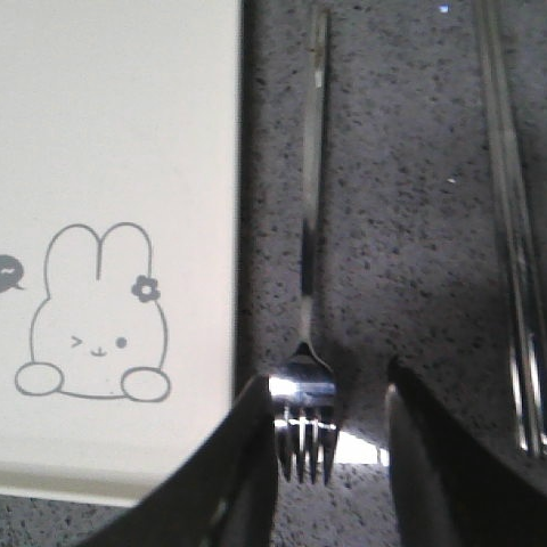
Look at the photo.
Along the camera's viewing axis, the fork located at (303, 390) is twenty centimetres out.
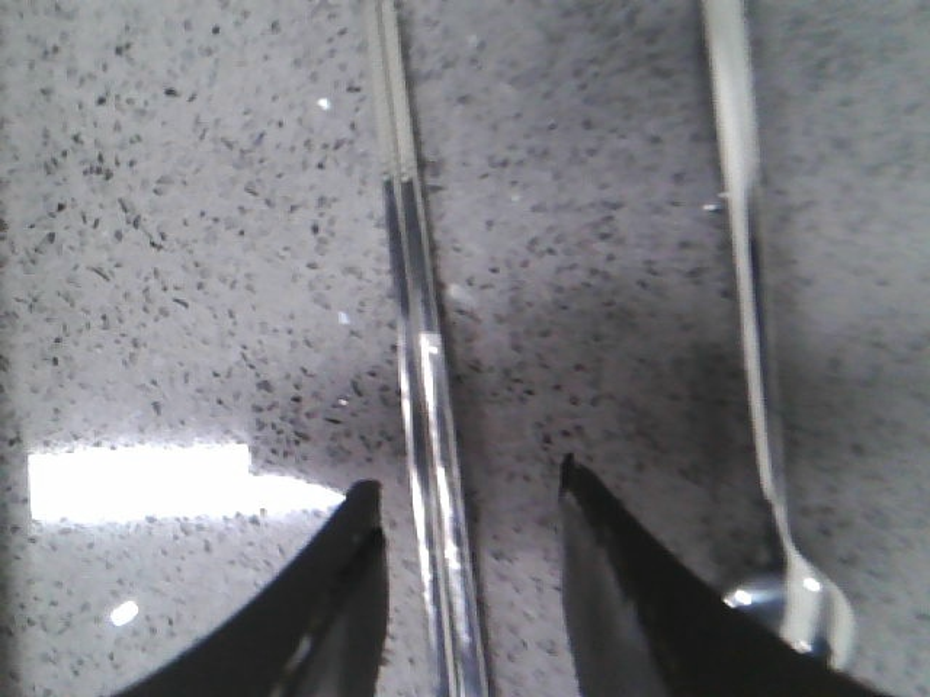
Along the camera's viewing axis, the spoon located at (795, 601) is seventeen centimetres out.
